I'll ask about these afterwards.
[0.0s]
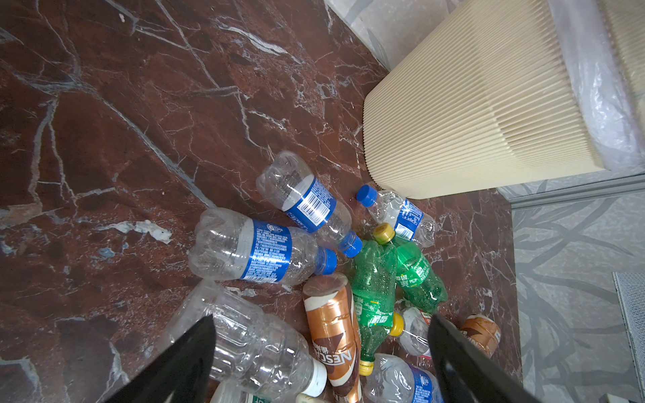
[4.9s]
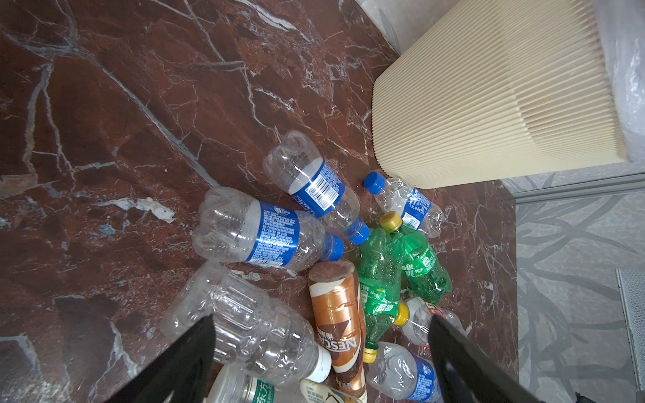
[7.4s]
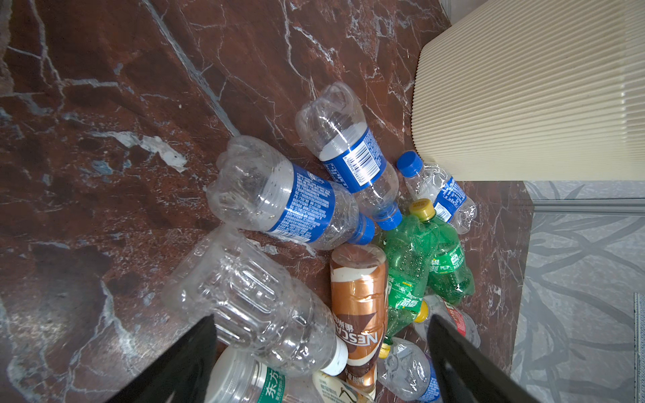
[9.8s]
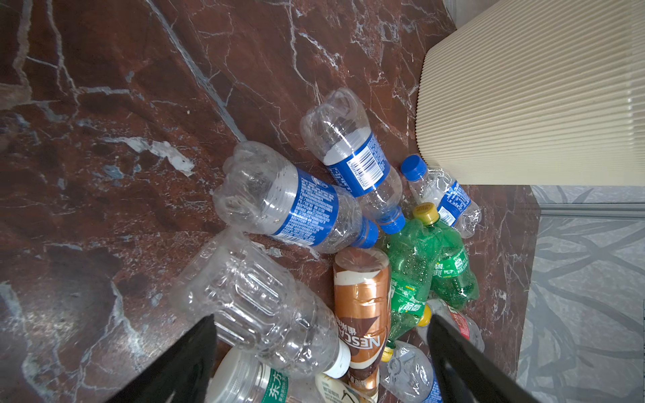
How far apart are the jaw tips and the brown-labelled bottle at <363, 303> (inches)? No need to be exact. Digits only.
5
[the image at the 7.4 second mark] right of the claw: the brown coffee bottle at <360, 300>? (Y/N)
Y.
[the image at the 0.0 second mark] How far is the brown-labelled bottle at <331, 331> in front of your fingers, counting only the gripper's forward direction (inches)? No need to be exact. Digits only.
4
